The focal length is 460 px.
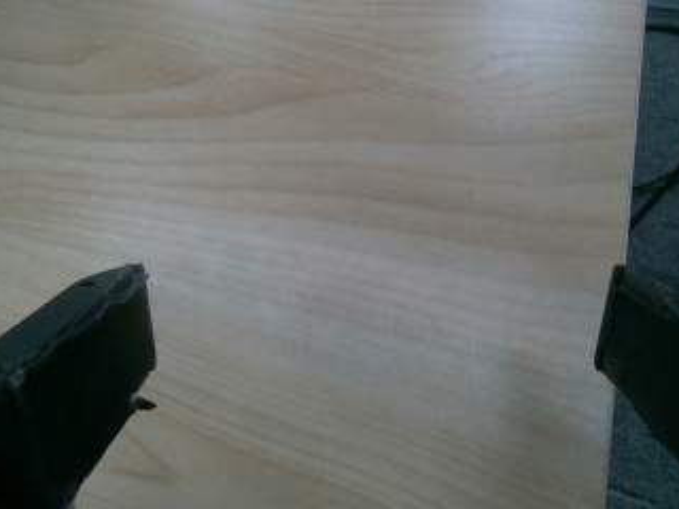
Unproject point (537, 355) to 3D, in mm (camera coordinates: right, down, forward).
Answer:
(51, 26, 119)

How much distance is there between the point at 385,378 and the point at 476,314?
30mm

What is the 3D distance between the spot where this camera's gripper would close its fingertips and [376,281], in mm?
20

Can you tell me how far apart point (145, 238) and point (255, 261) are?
0.038 metres

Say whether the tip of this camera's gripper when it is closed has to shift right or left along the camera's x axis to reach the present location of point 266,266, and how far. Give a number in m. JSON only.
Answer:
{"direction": "left", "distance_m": 0.030}

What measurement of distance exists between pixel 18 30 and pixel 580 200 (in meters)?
0.232

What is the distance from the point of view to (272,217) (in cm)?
14.4

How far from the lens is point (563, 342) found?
120 millimetres

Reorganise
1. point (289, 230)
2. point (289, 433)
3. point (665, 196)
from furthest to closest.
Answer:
point (665, 196)
point (289, 230)
point (289, 433)

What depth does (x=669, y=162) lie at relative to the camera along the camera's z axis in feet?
2.585

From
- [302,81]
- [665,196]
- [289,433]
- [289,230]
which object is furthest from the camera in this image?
[665,196]

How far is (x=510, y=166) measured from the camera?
5.68 inches

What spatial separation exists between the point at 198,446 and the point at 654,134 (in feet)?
3.120

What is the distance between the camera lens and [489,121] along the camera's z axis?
15.2 centimetres

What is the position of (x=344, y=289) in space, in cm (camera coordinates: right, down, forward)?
(0.1, 1.0, 13.2)

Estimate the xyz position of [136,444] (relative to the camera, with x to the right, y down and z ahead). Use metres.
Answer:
(-0.053, 0.049, 0.119)

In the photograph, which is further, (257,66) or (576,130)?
(257,66)

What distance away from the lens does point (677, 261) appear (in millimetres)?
716

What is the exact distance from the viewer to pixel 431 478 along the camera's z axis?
0.360ft

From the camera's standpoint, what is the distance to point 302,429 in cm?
11.7

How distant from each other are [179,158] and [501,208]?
4.22 inches

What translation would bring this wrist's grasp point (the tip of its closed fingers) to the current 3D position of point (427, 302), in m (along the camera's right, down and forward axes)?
(0.016, 0.007, 0.016)

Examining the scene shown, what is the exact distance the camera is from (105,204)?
152 millimetres

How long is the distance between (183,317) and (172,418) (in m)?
0.028

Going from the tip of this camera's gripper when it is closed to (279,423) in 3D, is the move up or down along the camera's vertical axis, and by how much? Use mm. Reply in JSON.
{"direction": "down", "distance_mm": 37}

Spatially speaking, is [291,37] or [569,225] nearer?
[569,225]

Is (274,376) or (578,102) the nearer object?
(274,376)
